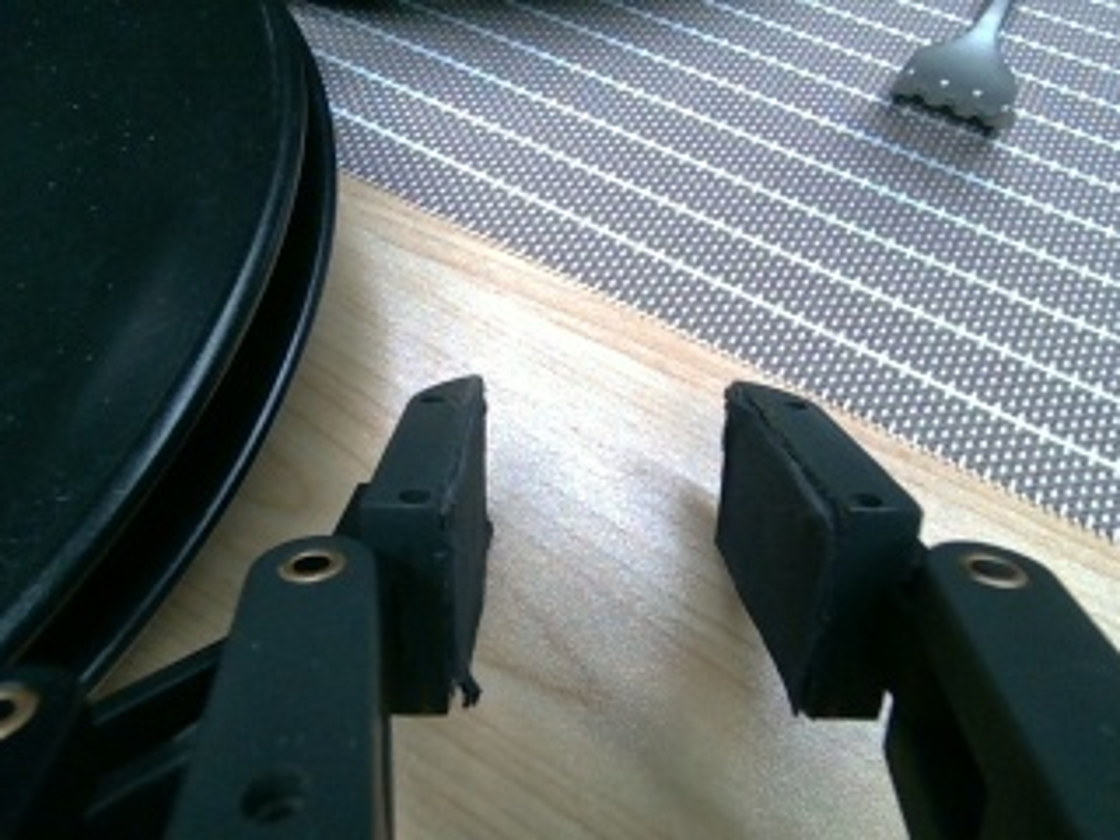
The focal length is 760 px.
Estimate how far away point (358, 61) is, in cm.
16.4
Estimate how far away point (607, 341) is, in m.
0.13
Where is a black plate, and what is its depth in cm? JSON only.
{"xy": [57, 148], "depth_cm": 12.1}
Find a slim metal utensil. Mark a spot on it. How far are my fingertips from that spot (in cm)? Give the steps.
Where the fingertips would meet: at (604, 465), depth ~ 11.2 cm
Slim metal utensil: at (957, 78), depth ~ 15.4 cm
Forward = object depth - fingertip depth = 15.4 - 11.2 = 4.2 cm
Right of the fingertips ~ 7.6 cm
Down from the fingertips ~ -7.6 cm
Distance = sqrt(forward**2 + right**2 + down**2) = sqrt(4.2**2 + 7.6**2 + (-7.6)**2) = 11.5 cm
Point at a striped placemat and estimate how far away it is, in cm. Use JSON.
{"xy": [981, 288], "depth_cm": 13.3}
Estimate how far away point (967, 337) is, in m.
0.13
